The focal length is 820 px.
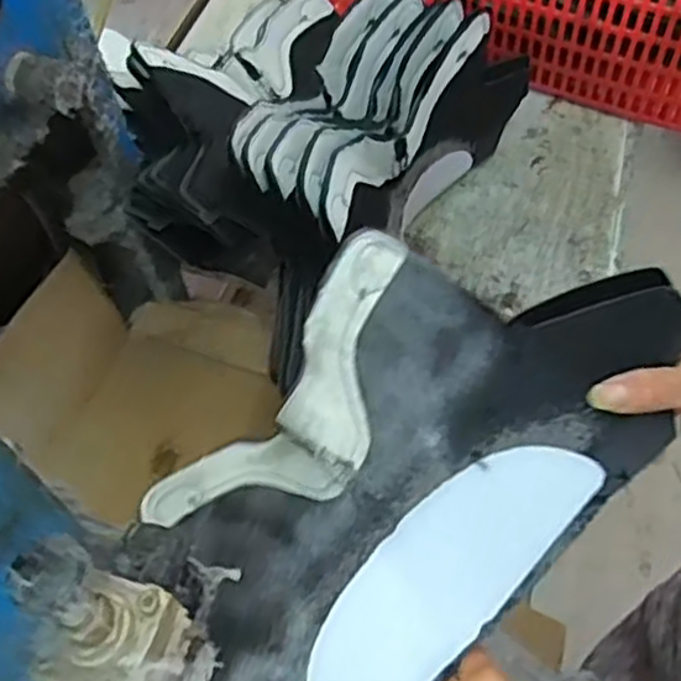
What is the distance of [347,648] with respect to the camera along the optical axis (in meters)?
0.439

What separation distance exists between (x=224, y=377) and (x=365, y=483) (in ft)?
1.045

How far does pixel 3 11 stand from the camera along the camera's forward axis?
455mm

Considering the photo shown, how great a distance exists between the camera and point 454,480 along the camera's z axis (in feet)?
1.474

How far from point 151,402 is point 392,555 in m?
0.365

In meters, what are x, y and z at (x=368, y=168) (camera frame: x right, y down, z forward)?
(0.022, -0.131, 0.602)

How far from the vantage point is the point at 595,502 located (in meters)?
0.429

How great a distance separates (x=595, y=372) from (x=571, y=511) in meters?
0.072

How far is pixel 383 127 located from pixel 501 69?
18.1 centimetres

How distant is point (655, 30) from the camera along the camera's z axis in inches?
26.87

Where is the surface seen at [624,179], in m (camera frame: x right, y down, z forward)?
(0.275, -0.156, 0.760)

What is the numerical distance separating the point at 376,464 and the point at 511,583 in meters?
0.093

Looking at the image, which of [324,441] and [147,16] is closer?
[324,441]

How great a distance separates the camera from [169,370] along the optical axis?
765 millimetres

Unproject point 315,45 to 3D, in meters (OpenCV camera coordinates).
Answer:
(-0.023, -0.280, 0.742)

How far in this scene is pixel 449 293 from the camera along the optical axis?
0.452m

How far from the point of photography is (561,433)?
17.17 inches

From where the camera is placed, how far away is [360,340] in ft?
1.527

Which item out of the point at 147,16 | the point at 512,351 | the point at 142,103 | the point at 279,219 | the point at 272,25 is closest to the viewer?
the point at 512,351

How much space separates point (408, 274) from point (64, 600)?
275 millimetres

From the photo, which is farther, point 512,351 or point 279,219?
point 279,219

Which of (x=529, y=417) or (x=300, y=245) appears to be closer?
(x=529, y=417)

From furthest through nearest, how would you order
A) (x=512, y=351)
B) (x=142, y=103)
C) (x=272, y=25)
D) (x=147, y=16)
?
(x=147, y=16) → (x=272, y=25) → (x=142, y=103) → (x=512, y=351)
